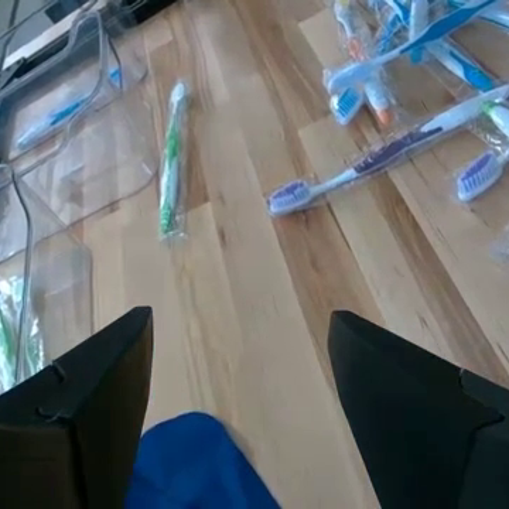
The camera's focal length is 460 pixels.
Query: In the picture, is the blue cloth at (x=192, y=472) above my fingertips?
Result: no
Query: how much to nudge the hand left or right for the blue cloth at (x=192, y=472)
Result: left by 1.7 centimeters
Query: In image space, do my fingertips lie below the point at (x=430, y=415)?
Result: no
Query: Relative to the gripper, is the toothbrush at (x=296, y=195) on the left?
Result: no
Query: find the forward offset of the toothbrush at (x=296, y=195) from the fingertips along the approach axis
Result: approximately 23.7 centimeters
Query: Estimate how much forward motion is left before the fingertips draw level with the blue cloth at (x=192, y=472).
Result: approximately 11.5 centimeters
